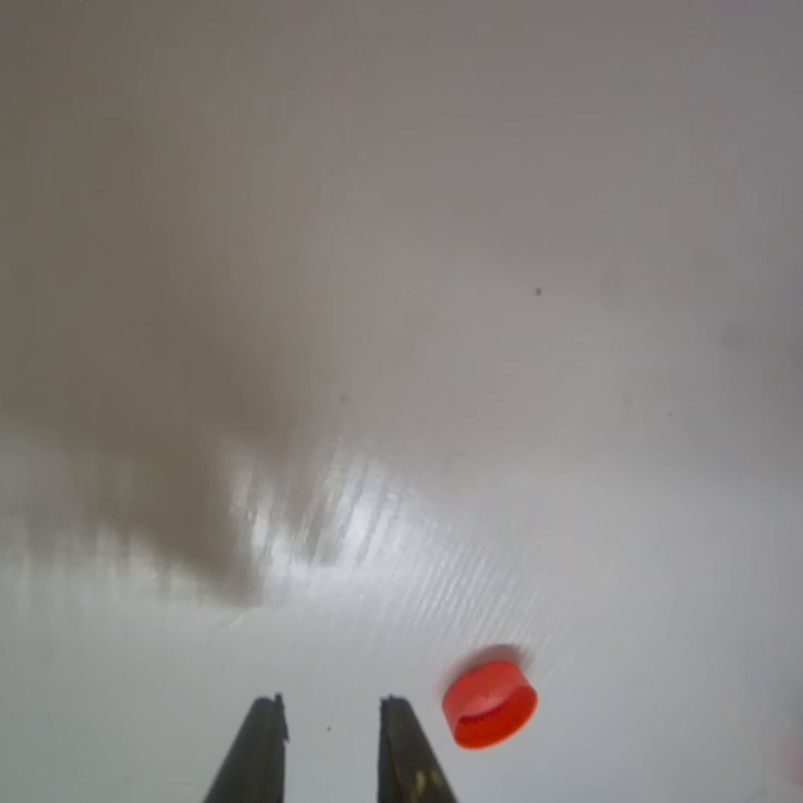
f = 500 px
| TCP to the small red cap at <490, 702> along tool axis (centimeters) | 3 |
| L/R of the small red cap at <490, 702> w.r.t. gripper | right |
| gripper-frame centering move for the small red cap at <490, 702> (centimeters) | 5 to the right; 4 down |
